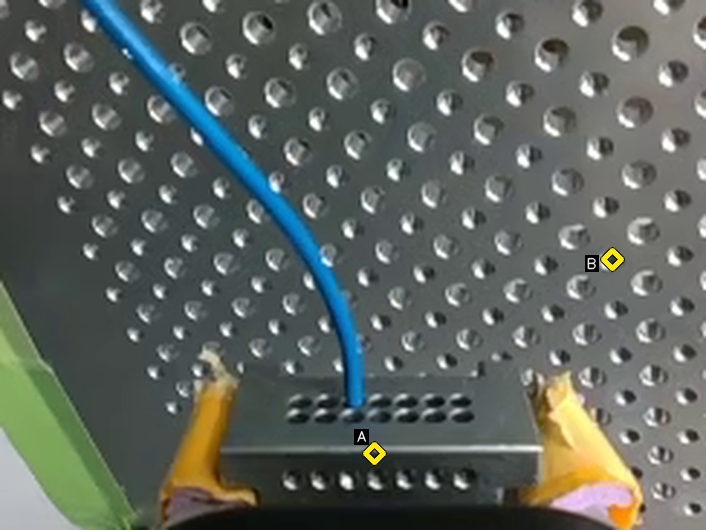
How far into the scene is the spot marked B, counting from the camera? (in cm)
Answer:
around 28cm
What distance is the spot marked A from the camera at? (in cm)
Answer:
around 12cm
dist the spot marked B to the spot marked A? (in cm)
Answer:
around 18cm
